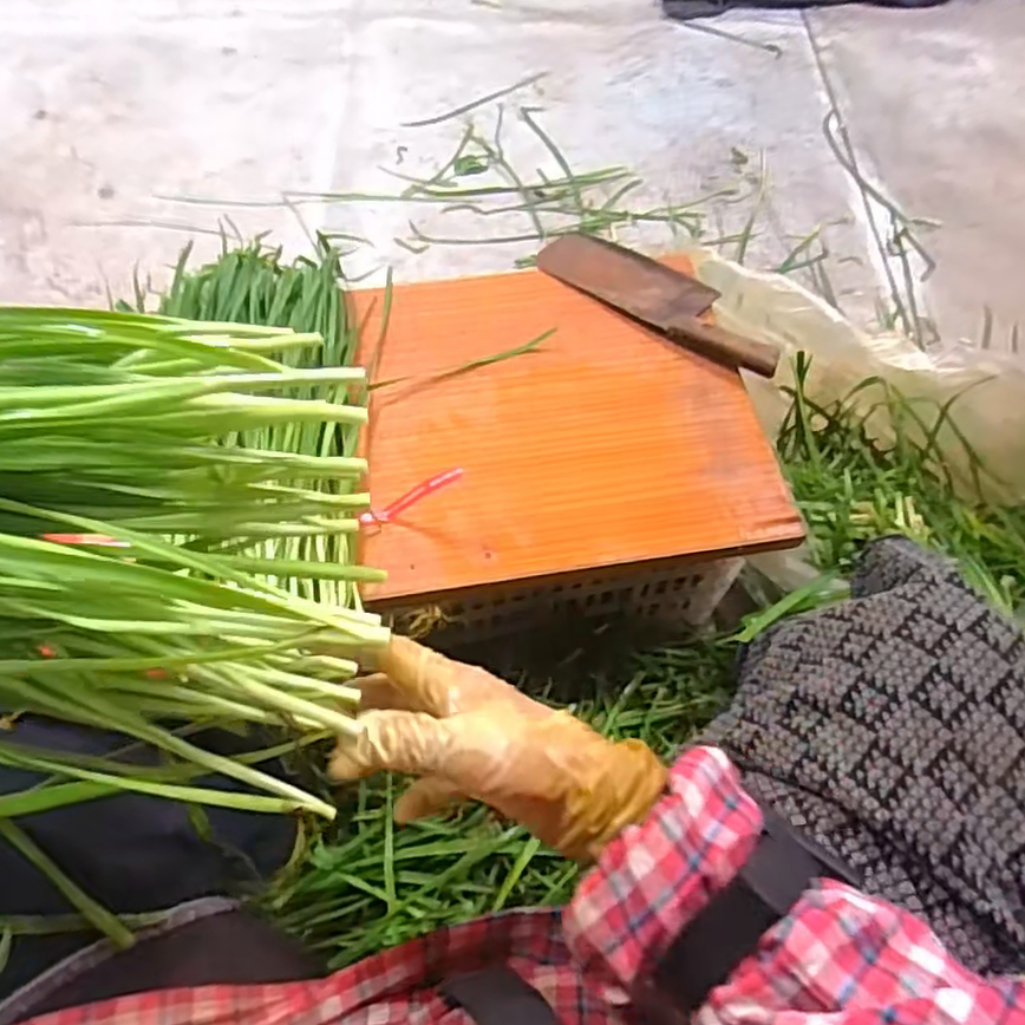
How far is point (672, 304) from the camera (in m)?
0.797
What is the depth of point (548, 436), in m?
0.733
